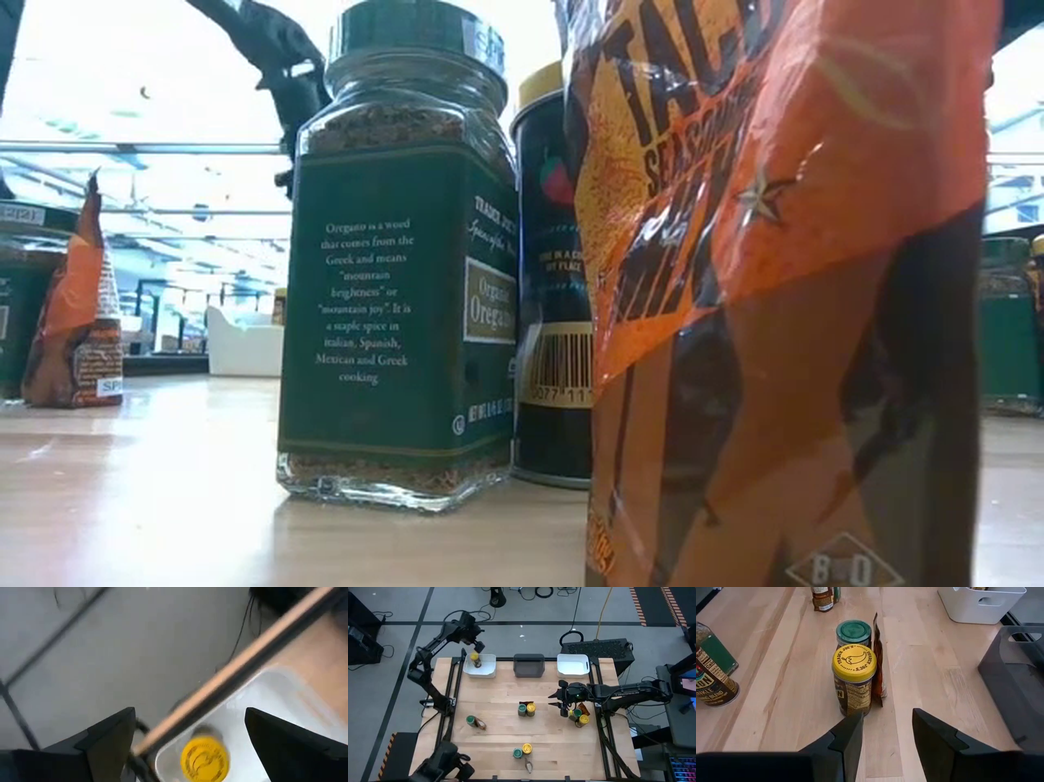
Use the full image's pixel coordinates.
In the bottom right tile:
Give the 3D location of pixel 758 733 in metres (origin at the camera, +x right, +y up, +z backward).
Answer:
(-0.156, -0.068, -0.242)

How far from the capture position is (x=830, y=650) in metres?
0.35

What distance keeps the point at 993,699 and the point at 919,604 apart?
302mm

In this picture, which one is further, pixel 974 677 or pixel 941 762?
pixel 974 677

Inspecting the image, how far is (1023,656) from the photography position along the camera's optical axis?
13.61 inches

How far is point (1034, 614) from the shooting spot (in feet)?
7.03

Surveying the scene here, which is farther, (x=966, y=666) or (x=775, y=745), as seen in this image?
(x=966, y=666)

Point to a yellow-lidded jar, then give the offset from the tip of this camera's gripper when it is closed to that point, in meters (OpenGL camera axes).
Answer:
[854,682], offset (-0.028, 0.022, -0.077)

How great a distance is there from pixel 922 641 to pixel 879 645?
0.21 meters

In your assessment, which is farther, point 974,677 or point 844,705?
point 974,677

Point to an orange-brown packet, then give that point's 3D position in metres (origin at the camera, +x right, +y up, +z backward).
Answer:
(878, 663), at (0.009, 0.025, -0.199)

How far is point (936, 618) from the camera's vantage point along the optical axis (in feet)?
1.43

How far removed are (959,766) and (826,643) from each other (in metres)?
0.34

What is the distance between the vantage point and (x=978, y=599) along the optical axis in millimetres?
372

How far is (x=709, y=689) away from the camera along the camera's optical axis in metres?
0.24

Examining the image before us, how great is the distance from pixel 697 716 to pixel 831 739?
300 mm

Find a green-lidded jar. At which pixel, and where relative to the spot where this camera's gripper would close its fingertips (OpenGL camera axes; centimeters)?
(854,633), offset (-3.1, 8.3, -10.7)

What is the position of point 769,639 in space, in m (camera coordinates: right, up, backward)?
(-0.205, 0.092, -0.353)

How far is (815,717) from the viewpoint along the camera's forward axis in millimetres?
261

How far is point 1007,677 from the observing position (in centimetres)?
26.4
